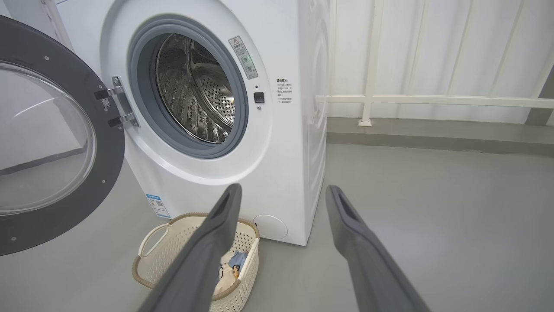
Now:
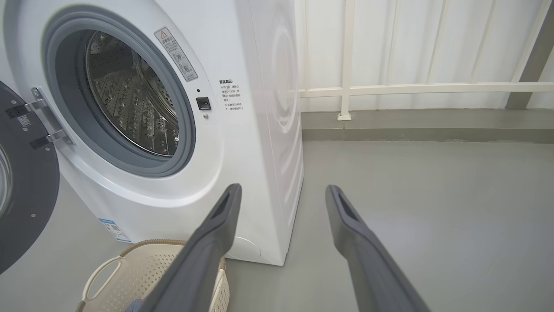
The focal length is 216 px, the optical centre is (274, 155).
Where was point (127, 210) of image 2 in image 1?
[175, 187]
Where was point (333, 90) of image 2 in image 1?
[356, 97]
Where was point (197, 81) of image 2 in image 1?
[257, 79]
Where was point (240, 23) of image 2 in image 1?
[299, 36]
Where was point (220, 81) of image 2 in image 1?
[277, 80]
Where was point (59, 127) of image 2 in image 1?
[130, 111]
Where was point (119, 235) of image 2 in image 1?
[161, 211]
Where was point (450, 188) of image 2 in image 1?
[464, 193]
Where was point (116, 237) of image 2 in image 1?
[157, 212]
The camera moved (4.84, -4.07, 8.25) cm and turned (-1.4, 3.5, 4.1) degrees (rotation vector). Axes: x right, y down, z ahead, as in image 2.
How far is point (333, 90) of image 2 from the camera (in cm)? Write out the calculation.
In image 1: (356, 97)
Lens distortion: small
With the camera's turn undone = (356, 97) rotated by (1.4, -3.5, -4.1) degrees = (337, 87)
Parallax in x = 337 - 333 = 4 px, too small to triangulate
Depth ~ 104.5 cm
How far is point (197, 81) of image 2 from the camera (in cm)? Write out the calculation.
In image 1: (257, 79)
Lens distortion: small
With the camera's turn undone = (257, 79) rotated by (1.4, -3.5, -4.1) degrees = (238, 74)
Parallax in x = 238 - 197 = 41 px
Pixels from centre = 238 - 274 = -36 px
Depth = (focal length * move right - pixels from centre * move ahead) / parallax = (216 * 4.84 - (-36) * 8.25) / 41 = (1045.44 - (-297)) / 41 = 1342.44 / 41 = 32.7 cm
